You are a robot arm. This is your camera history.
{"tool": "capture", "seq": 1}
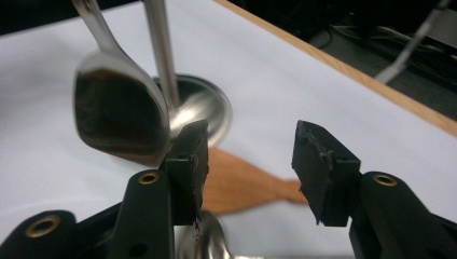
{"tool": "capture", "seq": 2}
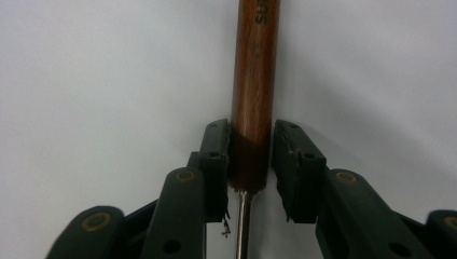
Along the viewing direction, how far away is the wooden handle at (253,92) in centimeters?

Somewhere near 8.7 centimetres.

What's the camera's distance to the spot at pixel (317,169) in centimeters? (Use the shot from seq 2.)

The depth is 7.2 centimetres.

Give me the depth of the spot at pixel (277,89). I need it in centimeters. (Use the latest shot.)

Looks like 11.3 centimetres.

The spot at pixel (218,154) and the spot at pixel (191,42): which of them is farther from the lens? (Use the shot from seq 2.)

The spot at pixel (191,42) sits farther back.

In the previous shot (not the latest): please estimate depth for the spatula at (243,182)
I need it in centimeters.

It's 23.9 centimetres away.

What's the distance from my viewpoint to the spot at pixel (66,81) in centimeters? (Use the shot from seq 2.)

I'd say 11.4 centimetres.

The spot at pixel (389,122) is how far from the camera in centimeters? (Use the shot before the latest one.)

It's 31.6 centimetres away.

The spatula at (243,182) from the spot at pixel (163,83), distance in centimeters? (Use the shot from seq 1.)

13.7 centimetres

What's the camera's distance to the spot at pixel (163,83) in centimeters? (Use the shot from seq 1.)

25.8 centimetres or so.

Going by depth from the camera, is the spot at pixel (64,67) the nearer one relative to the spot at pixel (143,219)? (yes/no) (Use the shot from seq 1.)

no

